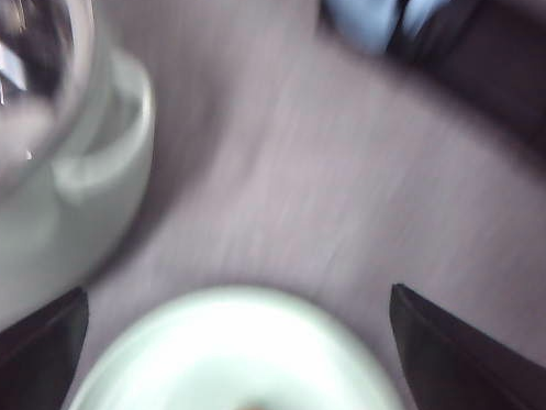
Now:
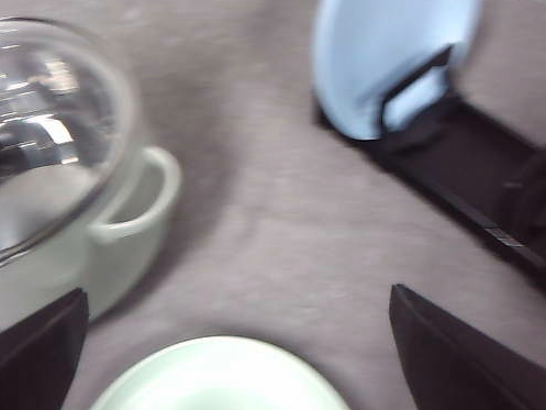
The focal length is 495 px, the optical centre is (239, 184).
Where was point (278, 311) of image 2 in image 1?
[288, 256]
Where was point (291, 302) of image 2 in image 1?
[303, 245]
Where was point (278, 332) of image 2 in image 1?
[290, 280]
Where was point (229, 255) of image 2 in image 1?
[228, 195]
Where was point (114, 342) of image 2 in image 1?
[104, 301]
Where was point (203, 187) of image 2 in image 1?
[193, 117]
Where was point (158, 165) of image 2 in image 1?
[133, 95]
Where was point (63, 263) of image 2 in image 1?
[25, 224]
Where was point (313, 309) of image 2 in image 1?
[328, 251]
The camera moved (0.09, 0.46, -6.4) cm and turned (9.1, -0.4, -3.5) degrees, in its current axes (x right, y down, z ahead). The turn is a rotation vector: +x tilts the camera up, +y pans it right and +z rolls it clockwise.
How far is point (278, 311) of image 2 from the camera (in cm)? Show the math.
Same point in image 1: (288, 256)
Lens distortion: small
Without the rotation = (288, 256) rotated by (-9.1, 0.4, 3.5) degrees = (286, 342)
Disparity in y = 342 − 311 = 31 px
Pixels from centre = 342 − 184 = 158 px
Depth = (focal length × move down − pixels from centre × move ahead) ÷ disparity = (495 × 0.46 − 158 × (-6.4)) ÷ 31 = (227.7 − (-1011.2)) ÷ 31 = 1238.9 ÷ 31 = 40.0 cm
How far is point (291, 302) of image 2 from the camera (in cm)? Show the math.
Same point in image 1: (303, 245)
Lens distortion: small
Without the rotation = (303, 245) rotated by (-9.1, 0.4, 3.5) degrees = (302, 331)
Disparity in y = 331 − 302 = 29 px
Pixels from centre = 331 − 184 = 147 px
Depth = (focal length × move down − pixels from centre × move ahead) ÷ disparity = (495 × 0.46 − 147 × (-6.4)) ÷ 29 = (227.7 − (-940.8)) ÷ 29 = 1168.5 ÷ 29 = 40.3 cm
